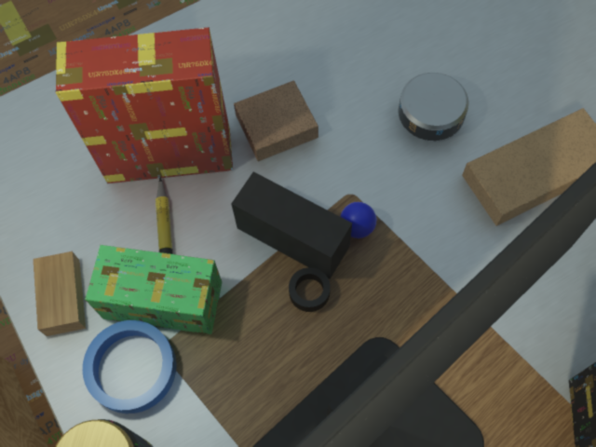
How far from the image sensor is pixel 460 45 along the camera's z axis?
99.7 cm

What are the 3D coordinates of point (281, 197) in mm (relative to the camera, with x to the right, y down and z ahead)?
(-18, -29, 832)

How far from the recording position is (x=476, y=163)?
887mm

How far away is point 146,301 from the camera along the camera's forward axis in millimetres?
783

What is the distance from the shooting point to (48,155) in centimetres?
94.3

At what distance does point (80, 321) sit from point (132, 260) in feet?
0.328

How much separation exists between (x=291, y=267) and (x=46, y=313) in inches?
11.05

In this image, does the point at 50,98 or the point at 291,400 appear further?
the point at 50,98

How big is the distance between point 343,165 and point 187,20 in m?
0.309

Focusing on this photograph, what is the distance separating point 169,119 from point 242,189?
0.367 ft

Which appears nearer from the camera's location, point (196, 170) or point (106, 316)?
point (106, 316)

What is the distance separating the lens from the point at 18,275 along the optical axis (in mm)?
878

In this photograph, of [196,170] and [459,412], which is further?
[196,170]

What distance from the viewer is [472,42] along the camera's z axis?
0.998 meters

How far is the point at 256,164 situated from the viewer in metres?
0.931

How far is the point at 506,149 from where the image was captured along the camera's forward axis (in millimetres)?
894

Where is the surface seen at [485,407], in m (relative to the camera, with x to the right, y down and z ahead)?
(0.203, 0.199, 0.804)
